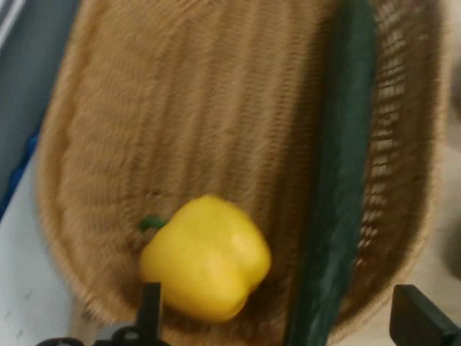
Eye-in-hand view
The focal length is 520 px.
### What depth does the camera see the cucumber at (millimeters)? Return JSON.
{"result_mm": 322}

### the yellow pepper how wide
Answer in millimeters. Return JSON.
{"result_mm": 69}

### I'd like the distance from the camera to the yellow pepper. Answer in millimeters. Return JSON.
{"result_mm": 320}

